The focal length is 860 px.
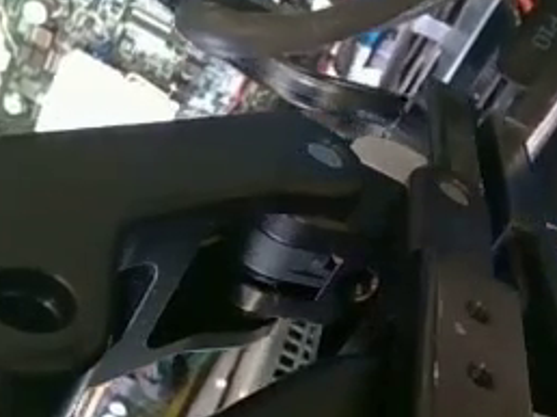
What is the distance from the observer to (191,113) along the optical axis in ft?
1.100

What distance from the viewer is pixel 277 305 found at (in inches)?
4.34

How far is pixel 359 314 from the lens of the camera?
113mm

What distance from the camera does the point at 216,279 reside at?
0.111 metres

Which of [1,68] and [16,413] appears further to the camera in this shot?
[1,68]

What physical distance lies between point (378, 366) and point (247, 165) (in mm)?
29

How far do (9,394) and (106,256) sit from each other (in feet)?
0.054

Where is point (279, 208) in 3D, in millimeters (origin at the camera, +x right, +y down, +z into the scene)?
(0, 0, 105)

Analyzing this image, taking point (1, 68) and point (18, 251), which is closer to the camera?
point (18, 251)

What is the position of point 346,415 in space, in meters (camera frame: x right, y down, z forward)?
(0.007, 0.020, 0.084)

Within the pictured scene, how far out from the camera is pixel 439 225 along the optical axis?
112 millimetres

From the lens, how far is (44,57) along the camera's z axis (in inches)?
13.22

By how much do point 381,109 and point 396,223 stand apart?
4.6 cm

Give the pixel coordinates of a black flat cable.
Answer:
[329,20]

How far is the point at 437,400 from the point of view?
0.257ft

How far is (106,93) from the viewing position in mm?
333

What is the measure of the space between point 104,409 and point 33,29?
0.178m
